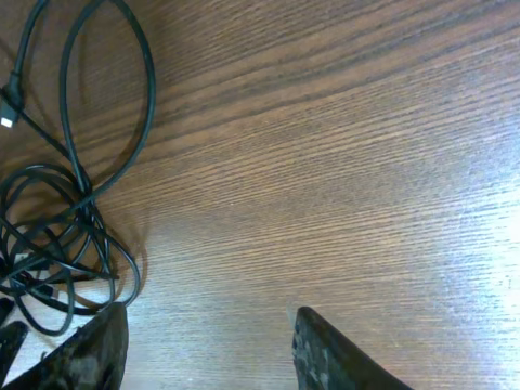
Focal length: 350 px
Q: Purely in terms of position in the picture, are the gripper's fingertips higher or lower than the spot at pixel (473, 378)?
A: higher
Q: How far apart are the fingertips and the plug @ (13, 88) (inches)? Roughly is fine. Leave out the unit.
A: 8
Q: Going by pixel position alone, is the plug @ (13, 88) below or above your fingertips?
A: above
